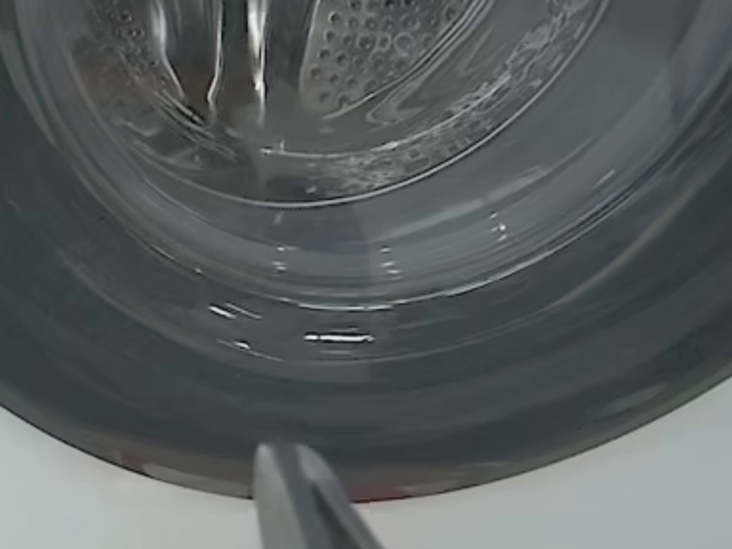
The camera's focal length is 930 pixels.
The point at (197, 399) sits 44 centimeters from the camera.
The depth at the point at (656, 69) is 48 centimeters.
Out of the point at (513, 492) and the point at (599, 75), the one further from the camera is the point at (513, 492).
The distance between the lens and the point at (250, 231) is 46 centimeters.
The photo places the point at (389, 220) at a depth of 48 centimeters.
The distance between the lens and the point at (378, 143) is 48 centimeters.
